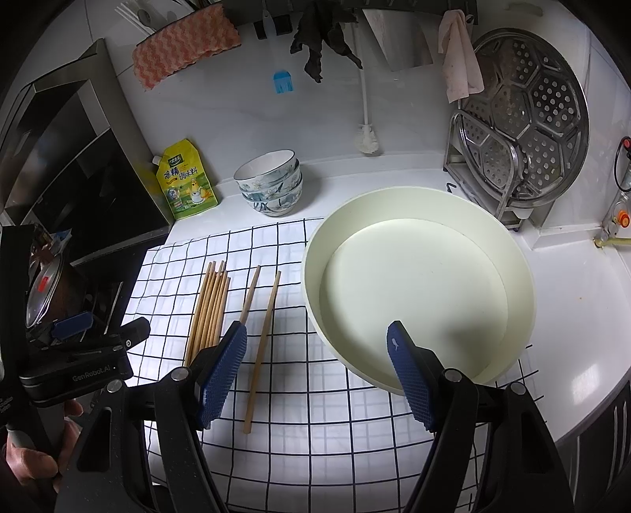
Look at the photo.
- Can you tell how far the point at 332,64 is from the camera?
- 0.321 meters
- Is the point at 439,271 set back farther from the camera than the point at 374,359? (yes/no)
- yes
- depth of the point at 443,233
- 0.338 meters
- For the point at 193,265 and the point at 364,377, which is farther from the camera?
- the point at 193,265
- Need depth of the point at 126,341 from the camera.
- 0.128 meters
